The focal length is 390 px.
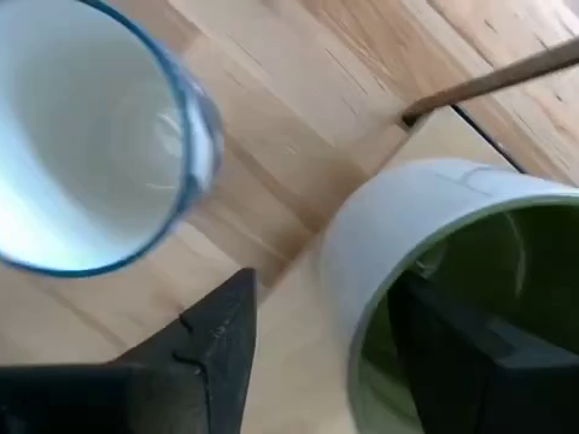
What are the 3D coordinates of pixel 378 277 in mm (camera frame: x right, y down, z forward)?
(22, 15, 97)

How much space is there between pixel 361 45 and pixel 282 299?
5.53 inches

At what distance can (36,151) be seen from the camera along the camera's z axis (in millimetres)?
140

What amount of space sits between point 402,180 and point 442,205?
0.139 ft

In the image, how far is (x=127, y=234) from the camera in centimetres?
12.7

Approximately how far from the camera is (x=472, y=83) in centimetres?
14.0

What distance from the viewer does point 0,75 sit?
121 millimetres

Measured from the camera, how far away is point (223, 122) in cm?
22.0

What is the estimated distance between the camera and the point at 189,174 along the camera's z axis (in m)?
0.117

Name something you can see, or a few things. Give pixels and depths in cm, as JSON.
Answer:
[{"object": "mug", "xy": [474, 289], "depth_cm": 16.8}]

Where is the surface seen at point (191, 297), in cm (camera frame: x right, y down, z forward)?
(-6.1, 4.9, 24.1)

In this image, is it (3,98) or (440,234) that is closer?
(440,234)

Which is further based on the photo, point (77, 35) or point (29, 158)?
point (29, 158)

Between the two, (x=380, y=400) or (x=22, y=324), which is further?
(x=22, y=324)

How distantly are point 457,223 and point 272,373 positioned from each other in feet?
0.471

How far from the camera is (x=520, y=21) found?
207 mm

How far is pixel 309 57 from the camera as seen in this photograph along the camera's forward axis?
0.696 ft

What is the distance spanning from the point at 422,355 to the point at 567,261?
8.8 cm
